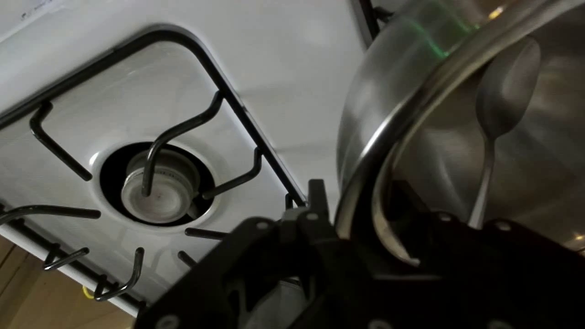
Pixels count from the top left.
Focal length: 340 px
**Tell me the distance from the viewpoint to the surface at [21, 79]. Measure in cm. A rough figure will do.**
~23 cm.

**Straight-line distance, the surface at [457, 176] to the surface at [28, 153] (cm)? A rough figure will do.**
~32 cm.

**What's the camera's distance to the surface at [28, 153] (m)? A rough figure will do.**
~0.27 m.

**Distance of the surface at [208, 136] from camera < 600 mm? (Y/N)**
Y.

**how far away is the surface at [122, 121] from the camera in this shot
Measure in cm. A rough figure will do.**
~26 cm.

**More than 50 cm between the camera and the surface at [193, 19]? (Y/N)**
N.

